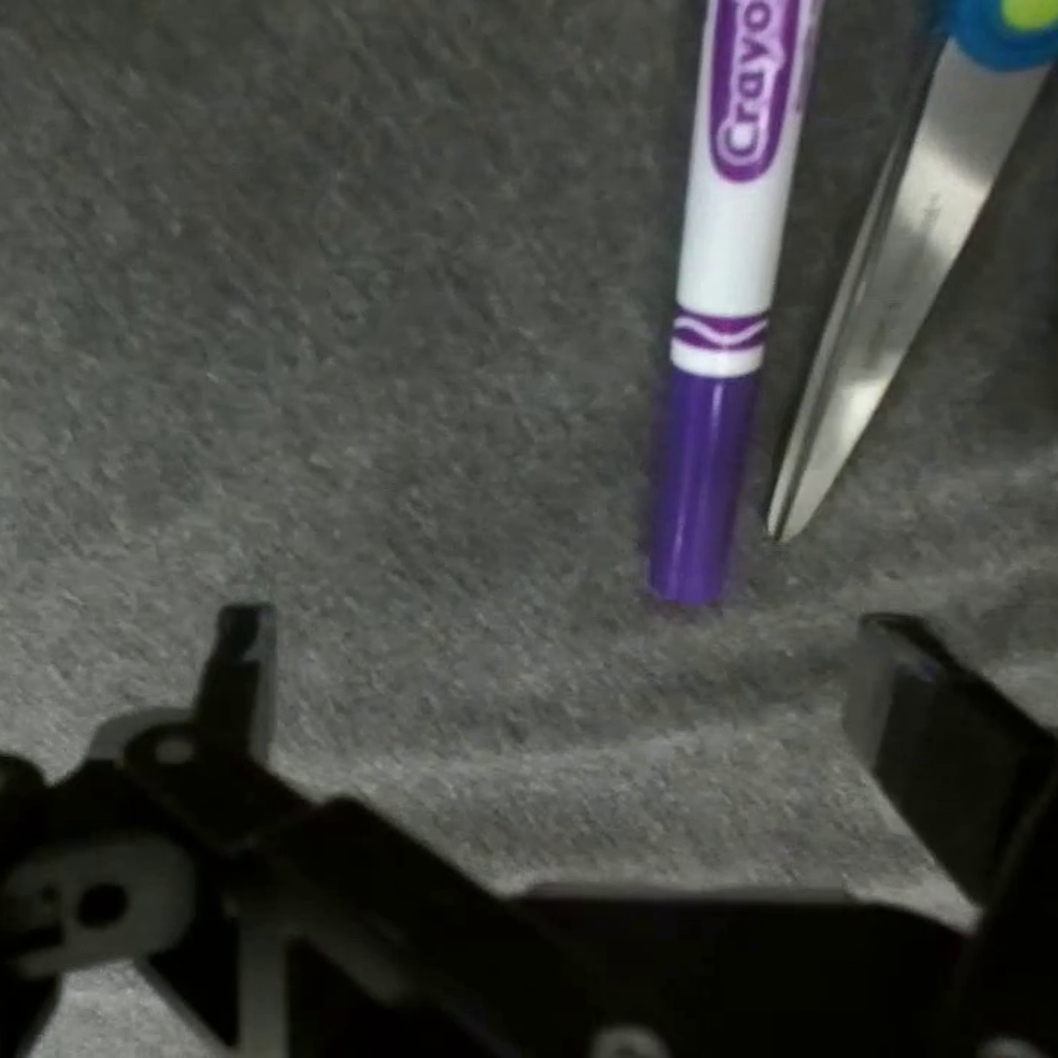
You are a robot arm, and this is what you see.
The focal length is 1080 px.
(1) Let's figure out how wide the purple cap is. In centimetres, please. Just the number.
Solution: 1.4
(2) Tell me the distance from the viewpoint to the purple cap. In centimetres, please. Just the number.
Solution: 18.1
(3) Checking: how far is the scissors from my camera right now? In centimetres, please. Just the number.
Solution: 17.5
